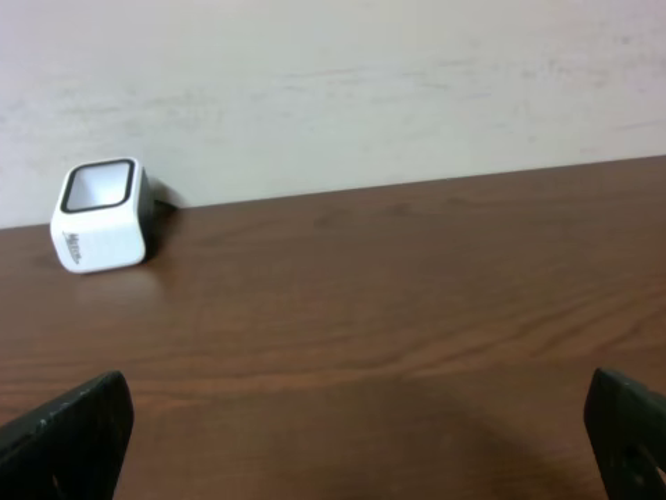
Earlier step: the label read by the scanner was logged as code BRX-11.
- Is the distance from the camera to the spot at pixel (280,178) smaller than the distance from the camera to the spot at pixel (85,220)?
- No
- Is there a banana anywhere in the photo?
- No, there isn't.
- For the wooden table at (469,306) and the spot at pixel (188,446), which is farther from the camera?
- The wooden table at (469,306)
- The white scanner at (99,214) — depth in centimeters?
- 45.9 centimeters
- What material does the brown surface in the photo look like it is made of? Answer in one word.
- Wood
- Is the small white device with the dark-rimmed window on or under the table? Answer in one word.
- On
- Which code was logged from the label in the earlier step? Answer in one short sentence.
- The logged code was BRX-11.
